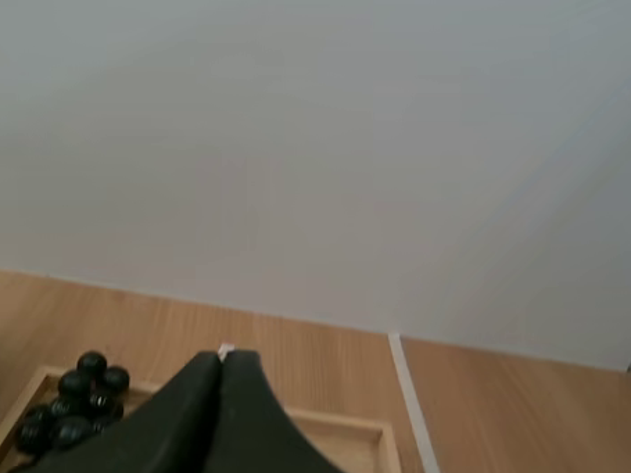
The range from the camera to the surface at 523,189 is 19.6 inches.
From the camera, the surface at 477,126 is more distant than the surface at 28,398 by 4.7 inches.
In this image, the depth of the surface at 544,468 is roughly 17.1 inches.
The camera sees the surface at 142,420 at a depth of 3.1 inches.
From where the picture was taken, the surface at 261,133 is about 18.2 inches away.
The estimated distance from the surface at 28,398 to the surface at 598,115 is 19.6 inches.
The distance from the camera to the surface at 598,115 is 18.5 inches.
